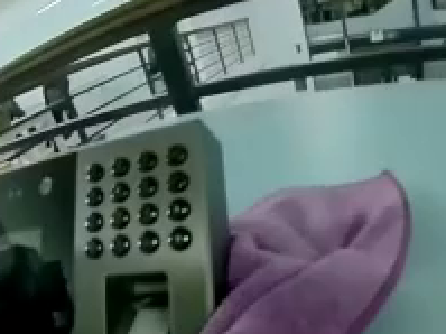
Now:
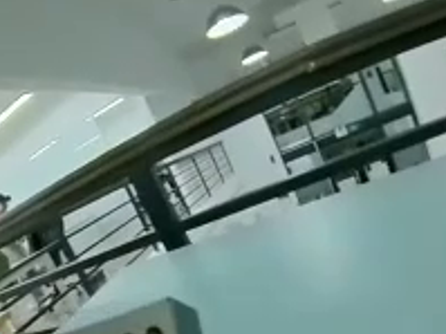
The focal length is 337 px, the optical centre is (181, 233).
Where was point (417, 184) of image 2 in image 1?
[444, 97]
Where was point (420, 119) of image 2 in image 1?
out of view
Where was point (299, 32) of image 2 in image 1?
out of view
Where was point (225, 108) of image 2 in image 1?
out of view
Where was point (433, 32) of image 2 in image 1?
out of view
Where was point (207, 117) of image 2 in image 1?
out of view
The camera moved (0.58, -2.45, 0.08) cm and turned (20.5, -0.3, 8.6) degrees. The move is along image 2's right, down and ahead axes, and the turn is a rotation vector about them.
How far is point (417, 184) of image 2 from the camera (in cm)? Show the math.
Match in image 1: (444, 97)
Lens distortion: too large to triangulate
Depth by eye ≈ 45.2 cm
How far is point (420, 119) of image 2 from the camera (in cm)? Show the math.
Match in image 1: out of view, so can't triangulate
Depth by eye ≈ 577.6 cm
